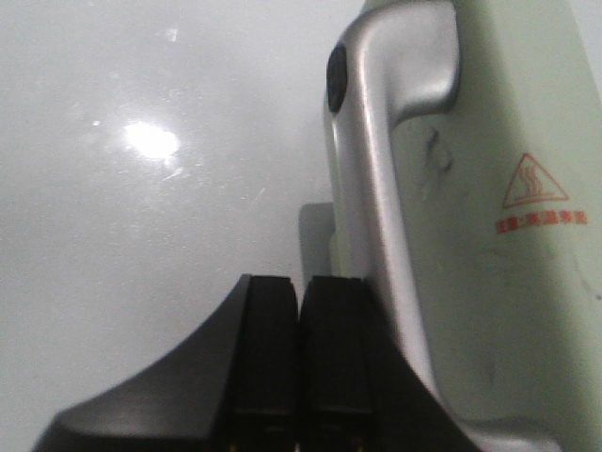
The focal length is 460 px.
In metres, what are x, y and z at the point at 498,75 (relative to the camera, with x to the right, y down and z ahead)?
(0.056, -0.037, 0.132)

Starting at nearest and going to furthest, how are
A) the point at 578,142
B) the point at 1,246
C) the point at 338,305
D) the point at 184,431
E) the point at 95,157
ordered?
1. the point at 184,431
2. the point at 338,305
3. the point at 578,142
4. the point at 1,246
5. the point at 95,157

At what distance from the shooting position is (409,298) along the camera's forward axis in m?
0.109

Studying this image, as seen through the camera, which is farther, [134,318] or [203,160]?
[203,160]

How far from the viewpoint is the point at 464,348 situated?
5.67 inches

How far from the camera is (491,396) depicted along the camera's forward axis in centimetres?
13.2

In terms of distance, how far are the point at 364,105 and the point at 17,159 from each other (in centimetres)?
26.7

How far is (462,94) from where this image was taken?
14.2cm

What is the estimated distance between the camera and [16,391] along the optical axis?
10.35 inches

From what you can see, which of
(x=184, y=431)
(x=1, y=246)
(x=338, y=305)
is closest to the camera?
(x=184, y=431)

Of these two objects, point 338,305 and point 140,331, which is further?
point 140,331

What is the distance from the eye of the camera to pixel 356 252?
4.66 inches

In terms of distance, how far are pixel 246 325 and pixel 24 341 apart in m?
0.240

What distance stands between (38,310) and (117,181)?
9.2cm

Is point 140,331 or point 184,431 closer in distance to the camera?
point 184,431

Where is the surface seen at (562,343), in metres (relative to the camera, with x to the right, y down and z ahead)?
(0.063, 0.033, 0.112)

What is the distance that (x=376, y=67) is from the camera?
131 millimetres

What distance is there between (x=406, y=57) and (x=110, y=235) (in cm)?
23.3

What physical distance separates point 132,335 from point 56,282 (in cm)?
5.6

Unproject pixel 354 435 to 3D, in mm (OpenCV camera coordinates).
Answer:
(8, 35, 71)

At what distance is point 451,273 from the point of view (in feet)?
0.492

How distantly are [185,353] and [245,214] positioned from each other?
0.246 metres

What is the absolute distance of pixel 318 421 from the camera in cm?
7.1
